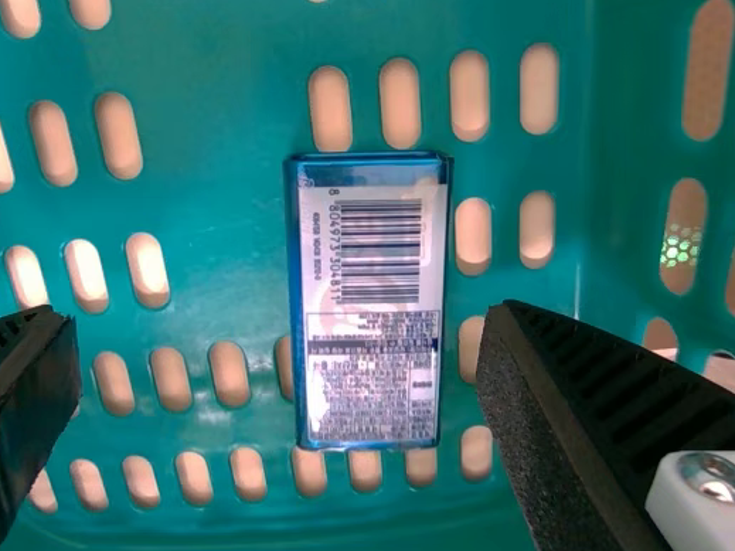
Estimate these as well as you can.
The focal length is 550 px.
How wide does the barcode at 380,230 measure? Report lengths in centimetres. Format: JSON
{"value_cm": 2.0}

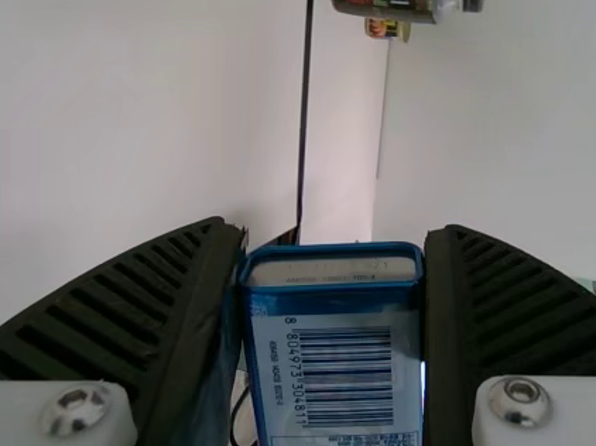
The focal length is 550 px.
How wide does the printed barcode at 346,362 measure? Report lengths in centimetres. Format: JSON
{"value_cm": 1.8}

